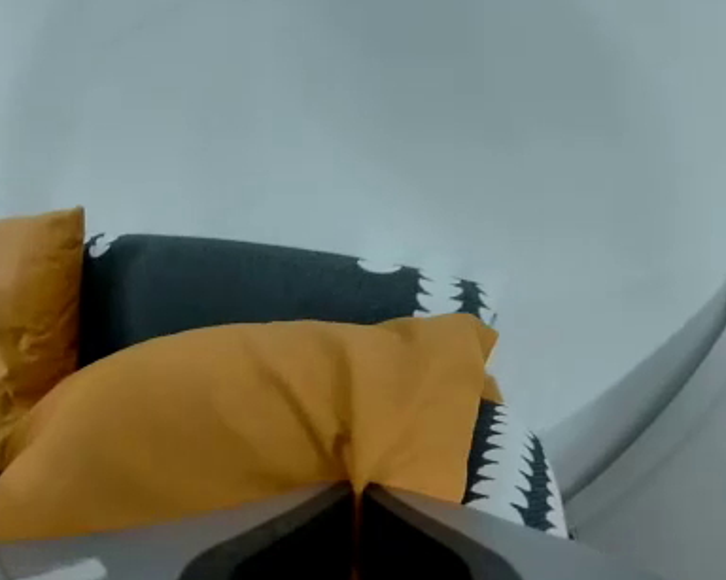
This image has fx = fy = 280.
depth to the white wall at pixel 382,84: 25.8 cm
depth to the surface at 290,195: 31.3 cm
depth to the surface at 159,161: 31.9 cm
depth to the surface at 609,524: 33.0 cm
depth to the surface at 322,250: 32.9 cm
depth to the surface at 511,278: 30.4 cm
